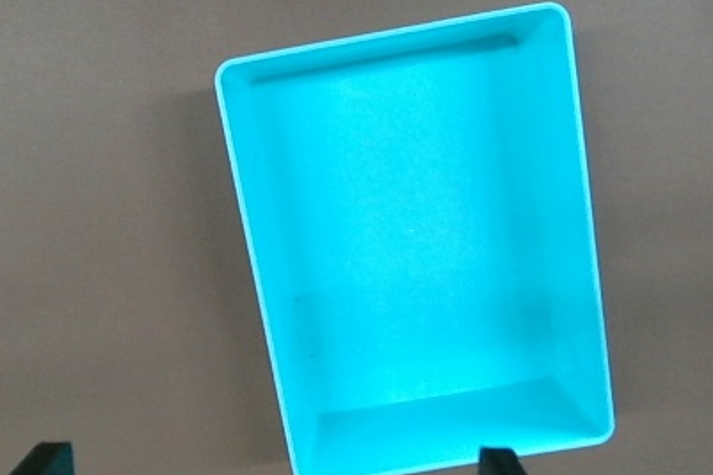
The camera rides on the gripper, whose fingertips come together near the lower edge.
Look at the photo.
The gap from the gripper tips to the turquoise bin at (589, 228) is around 14.1 in.
